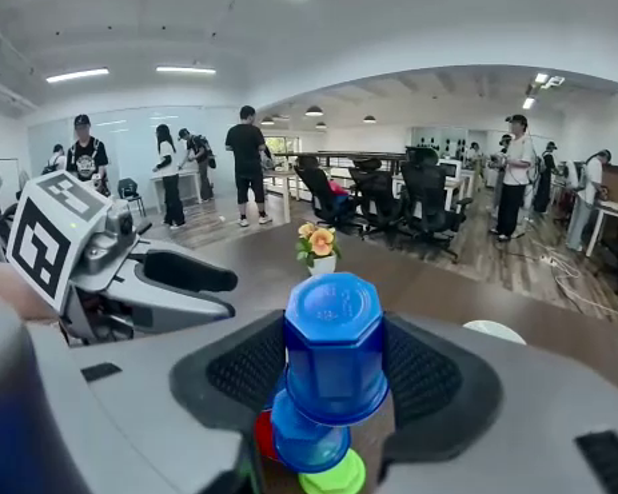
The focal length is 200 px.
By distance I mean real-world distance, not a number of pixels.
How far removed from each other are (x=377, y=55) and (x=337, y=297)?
3.19 meters

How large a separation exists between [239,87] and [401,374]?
6.02 m

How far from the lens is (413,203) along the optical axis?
172.2cm

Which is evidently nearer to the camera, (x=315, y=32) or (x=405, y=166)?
(x=405, y=166)

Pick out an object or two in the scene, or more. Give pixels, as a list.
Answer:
- green cup (337,479)

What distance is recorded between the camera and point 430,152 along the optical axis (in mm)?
1304

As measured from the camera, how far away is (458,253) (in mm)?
1854

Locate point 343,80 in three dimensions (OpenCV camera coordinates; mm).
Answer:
(456, -2473, 2361)

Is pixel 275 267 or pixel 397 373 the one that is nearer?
pixel 397 373

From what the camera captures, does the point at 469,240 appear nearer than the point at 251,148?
Yes

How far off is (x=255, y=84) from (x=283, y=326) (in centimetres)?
559.9

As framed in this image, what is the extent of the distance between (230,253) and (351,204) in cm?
181.7

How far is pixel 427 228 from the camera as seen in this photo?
1629 millimetres

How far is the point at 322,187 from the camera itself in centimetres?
194.6

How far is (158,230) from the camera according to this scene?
9.916 ft

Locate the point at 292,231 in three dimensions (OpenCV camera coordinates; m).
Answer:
(-0.066, -0.062, 0.819)

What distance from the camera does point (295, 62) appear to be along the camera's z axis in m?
2.81

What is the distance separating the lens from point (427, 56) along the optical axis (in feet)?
4.68
